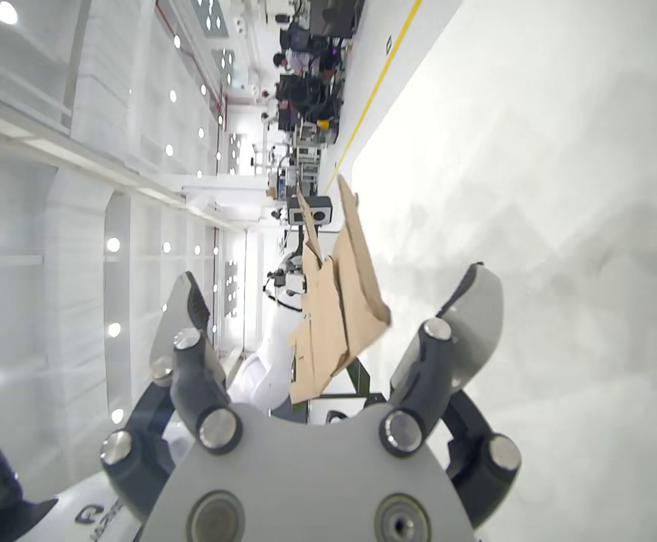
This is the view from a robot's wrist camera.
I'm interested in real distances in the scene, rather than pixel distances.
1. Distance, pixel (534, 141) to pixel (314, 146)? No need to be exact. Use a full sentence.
The direct distance between pixel (534, 141) and pixel (314, 146) works out to 4.6 m.
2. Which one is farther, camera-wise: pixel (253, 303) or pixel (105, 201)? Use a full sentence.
Given pixel (253, 303) and pixel (105, 201), the farther one from the lens is pixel (253, 303).
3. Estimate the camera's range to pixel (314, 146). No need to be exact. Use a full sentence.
From the lens, pixel (314, 146) is about 4.4 m away.
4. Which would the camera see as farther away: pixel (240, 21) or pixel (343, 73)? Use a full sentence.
Of the two, pixel (240, 21) and pixel (343, 73), the farther is pixel (240, 21).
